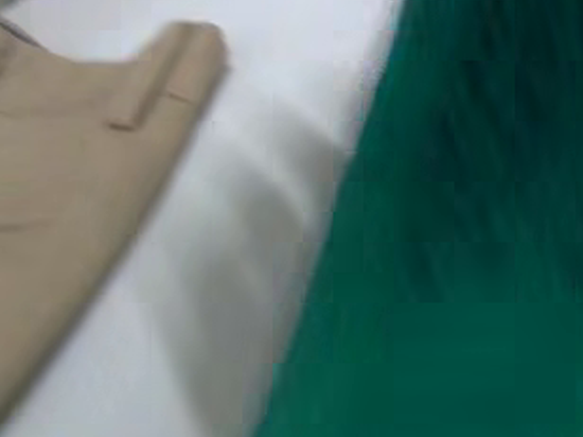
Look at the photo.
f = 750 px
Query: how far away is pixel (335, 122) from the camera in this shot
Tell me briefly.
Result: Pixel (335, 122) sits 10.0 in from the camera.
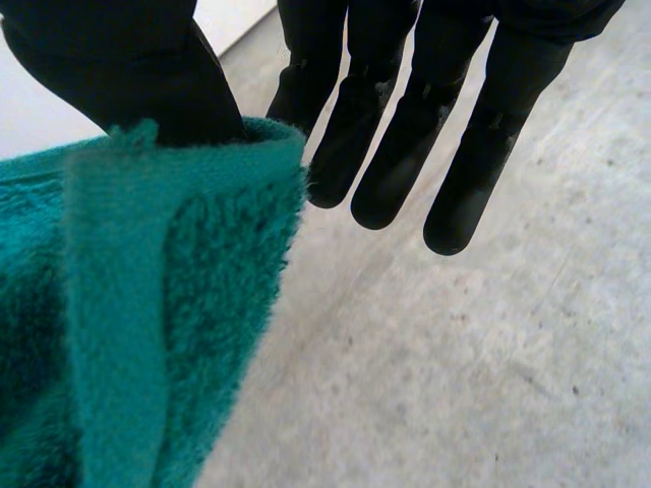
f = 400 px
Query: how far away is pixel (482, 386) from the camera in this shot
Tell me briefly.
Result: Pixel (482, 386) sits 22.3 in from the camera.
